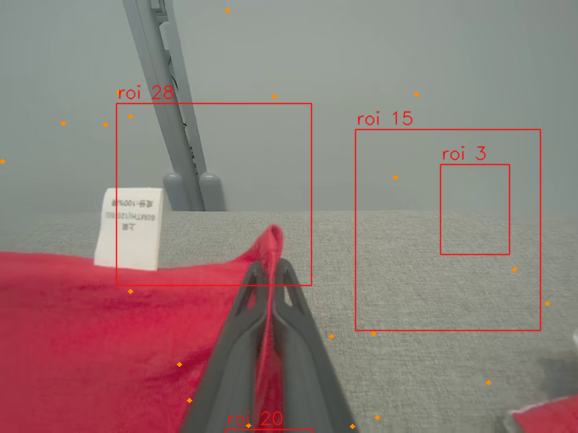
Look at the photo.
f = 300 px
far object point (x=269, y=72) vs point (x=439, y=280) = point (x=269, y=72)
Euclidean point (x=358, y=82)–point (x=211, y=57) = 21 cm
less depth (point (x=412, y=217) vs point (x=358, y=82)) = point (x=412, y=217)
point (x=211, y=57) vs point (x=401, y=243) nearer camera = point (x=401, y=243)
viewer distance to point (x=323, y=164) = 51 cm
